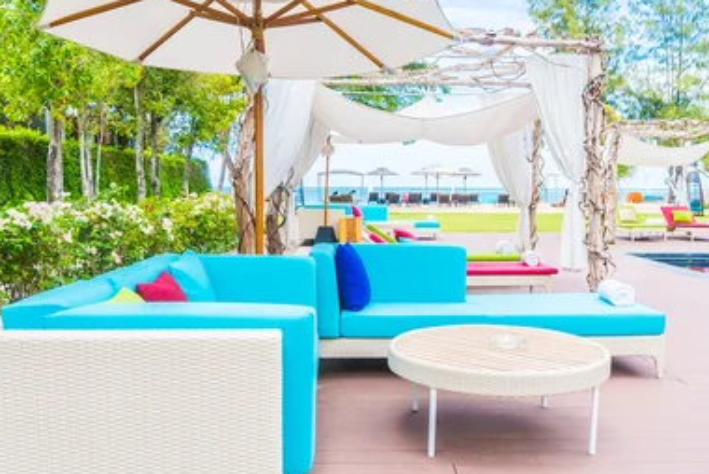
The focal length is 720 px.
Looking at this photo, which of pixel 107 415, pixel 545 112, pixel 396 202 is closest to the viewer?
pixel 107 415

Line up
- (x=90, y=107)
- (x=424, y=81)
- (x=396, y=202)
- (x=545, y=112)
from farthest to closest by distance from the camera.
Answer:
1. (x=396, y=202)
2. (x=90, y=107)
3. (x=424, y=81)
4. (x=545, y=112)

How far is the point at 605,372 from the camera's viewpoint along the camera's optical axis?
3016mm

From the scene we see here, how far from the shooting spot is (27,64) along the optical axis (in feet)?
36.7

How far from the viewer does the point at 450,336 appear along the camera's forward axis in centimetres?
357

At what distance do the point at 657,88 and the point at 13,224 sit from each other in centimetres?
2743

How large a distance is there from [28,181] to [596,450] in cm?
1457

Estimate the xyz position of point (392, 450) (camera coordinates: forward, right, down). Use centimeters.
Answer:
(299, 16, 90)

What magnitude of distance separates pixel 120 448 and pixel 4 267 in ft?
8.38

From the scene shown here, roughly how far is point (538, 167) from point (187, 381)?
9.08 m

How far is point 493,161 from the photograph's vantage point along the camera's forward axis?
35.2ft

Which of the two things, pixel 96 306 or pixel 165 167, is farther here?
pixel 165 167

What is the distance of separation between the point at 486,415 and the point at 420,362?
706mm

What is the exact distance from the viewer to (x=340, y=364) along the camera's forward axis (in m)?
4.65

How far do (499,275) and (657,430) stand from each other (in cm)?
387

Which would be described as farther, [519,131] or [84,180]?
[84,180]

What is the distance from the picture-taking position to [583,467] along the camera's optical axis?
279 centimetres

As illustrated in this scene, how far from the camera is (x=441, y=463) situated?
112 inches

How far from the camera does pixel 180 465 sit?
1966mm

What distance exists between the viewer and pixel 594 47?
6783 mm

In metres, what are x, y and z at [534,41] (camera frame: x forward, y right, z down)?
(6.48, 1.61, -1.73)

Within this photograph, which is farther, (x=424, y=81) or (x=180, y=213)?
(x=424, y=81)

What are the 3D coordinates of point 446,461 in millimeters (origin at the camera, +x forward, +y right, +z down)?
(2856, 372, 904)
